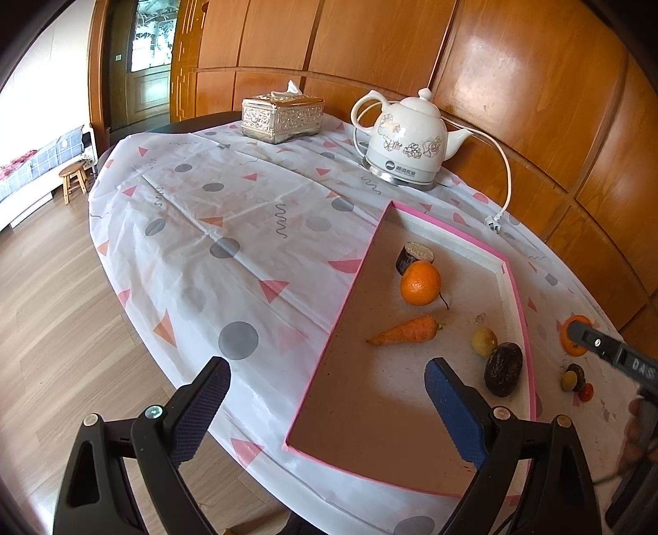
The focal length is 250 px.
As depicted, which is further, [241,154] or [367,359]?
[241,154]

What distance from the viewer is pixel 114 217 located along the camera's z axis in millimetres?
245

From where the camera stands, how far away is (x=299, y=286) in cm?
22.2

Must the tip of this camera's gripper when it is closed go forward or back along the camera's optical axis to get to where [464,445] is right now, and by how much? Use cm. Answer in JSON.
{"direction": "back", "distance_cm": 6.5}

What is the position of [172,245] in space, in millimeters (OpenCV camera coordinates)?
(-160, -43, 224)

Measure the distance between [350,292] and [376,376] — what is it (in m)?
0.066

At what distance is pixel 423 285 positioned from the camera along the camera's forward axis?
0.205m

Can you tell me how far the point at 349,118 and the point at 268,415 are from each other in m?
0.696

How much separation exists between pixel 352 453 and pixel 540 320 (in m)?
0.334

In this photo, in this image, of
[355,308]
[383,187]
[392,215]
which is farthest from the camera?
[383,187]

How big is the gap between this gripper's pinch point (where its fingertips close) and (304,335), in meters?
0.062

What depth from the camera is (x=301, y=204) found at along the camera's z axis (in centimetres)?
31.6

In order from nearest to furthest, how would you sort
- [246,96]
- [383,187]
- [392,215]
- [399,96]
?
[392,215] < [383,187] < [399,96] < [246,96]

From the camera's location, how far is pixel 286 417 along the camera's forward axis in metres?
0.152

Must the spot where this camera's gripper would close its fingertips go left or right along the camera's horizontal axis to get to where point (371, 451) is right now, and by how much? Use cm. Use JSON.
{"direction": "right", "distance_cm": 2.9}

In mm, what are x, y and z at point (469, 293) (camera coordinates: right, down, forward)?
(166, 7, 261)

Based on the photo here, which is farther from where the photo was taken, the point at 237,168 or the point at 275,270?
the point at 237,168

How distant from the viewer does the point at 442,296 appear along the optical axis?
0.808 ft

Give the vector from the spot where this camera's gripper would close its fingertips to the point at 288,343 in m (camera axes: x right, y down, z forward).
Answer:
(-0.028, 0.007, 0.053)

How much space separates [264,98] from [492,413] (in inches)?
23.57

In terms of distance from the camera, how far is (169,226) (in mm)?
241

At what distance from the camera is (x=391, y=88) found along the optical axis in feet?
1.506

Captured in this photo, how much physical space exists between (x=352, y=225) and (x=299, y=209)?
69mm

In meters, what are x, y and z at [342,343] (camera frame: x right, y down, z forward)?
(0.012, 0.043, 0.189)

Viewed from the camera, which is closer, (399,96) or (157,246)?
(157,246)

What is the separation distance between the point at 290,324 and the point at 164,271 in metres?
0.136

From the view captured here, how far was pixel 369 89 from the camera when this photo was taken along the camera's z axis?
495 mm
